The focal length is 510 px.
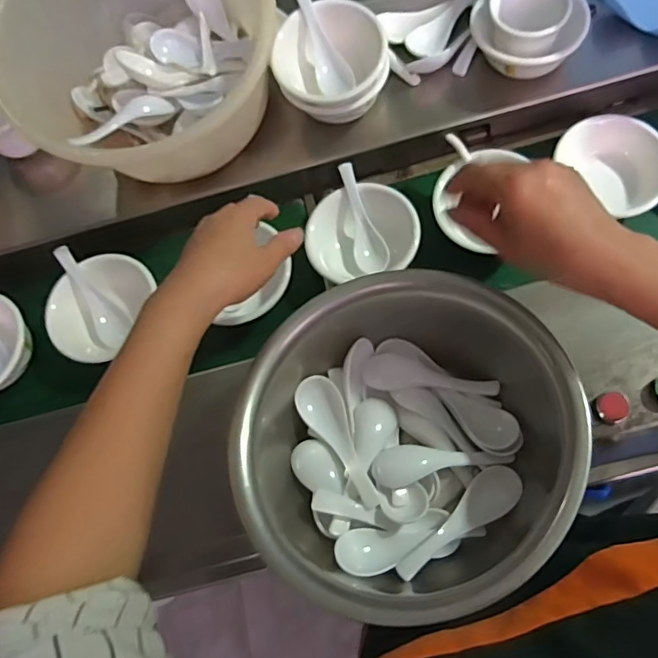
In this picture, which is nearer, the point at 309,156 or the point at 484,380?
the point at 484,380

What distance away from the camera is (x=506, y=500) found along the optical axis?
0.38m

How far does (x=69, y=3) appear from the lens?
1.967 feet

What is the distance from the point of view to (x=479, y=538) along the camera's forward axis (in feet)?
1.25

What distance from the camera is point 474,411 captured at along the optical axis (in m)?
0.41

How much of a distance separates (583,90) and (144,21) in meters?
0.49

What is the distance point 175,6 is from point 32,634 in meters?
0.61

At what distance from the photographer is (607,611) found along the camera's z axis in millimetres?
220

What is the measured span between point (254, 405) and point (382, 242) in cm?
23.3

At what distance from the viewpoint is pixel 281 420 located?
43.3 cm

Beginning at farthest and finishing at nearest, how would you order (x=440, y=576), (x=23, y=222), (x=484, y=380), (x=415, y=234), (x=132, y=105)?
(x=23, y=222) > (x=132, y=105) > (x=415, y=234) > (x=484, y=380) > (x=440, y=576)

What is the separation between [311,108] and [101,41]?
0.25m

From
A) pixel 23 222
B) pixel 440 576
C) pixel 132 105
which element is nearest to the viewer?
pixel 440 576

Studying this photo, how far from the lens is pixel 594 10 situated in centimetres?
56.1

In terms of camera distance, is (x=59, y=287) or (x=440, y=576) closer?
(x=440, y=576)

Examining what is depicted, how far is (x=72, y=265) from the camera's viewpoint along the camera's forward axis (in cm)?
58.2

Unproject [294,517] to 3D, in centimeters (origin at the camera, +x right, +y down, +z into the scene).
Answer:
(-2.3, 14.8, 39.5)

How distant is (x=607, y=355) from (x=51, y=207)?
26.17 inches

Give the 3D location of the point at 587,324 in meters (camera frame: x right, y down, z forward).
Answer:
(0.240, -0.003, 0.442)

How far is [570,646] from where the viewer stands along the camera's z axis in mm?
210

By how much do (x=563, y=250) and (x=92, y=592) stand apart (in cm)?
33.3

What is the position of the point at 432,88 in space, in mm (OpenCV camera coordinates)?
(121, -260, 582)

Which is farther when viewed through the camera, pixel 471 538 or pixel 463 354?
pixel 463 354
